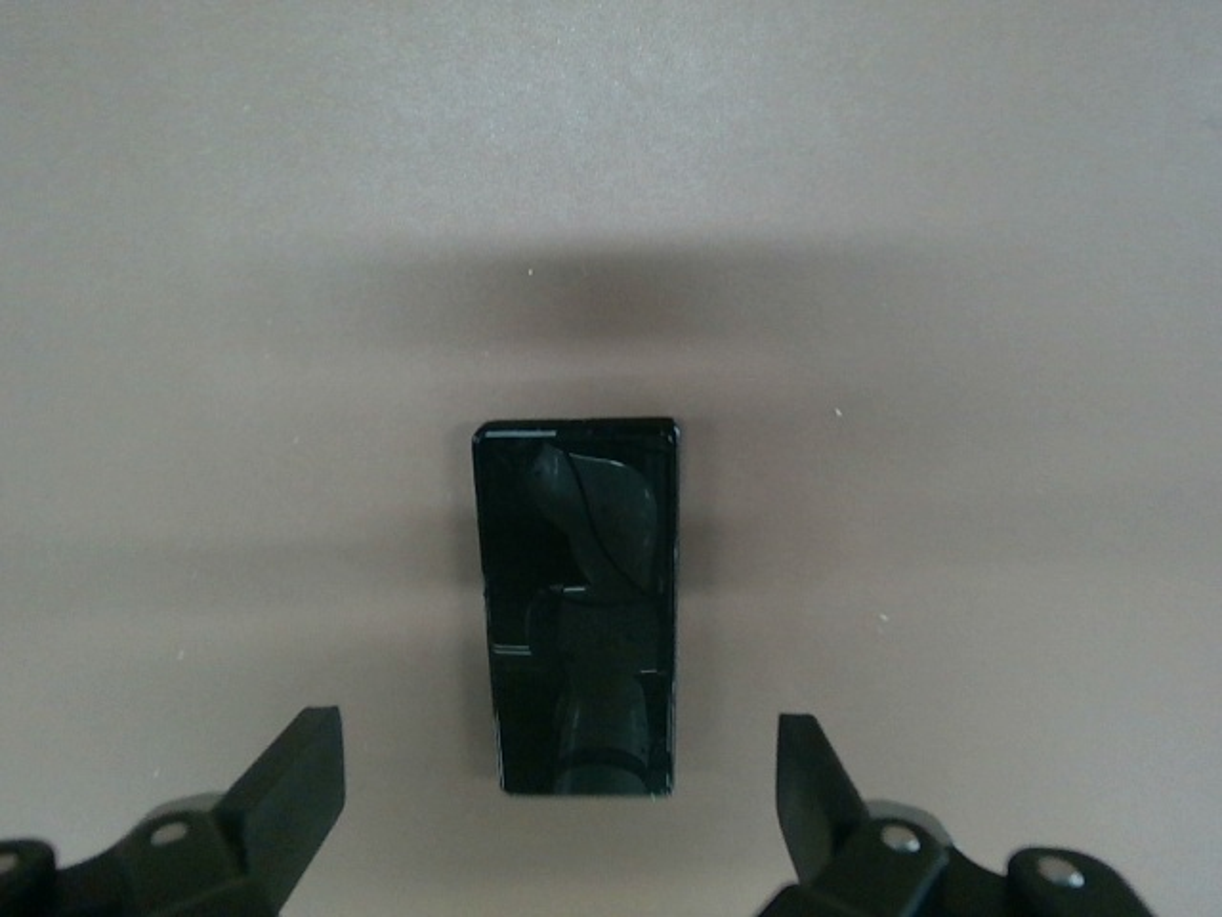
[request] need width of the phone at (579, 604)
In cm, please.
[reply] 7.0 cm
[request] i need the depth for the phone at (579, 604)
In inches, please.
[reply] 10.6 in
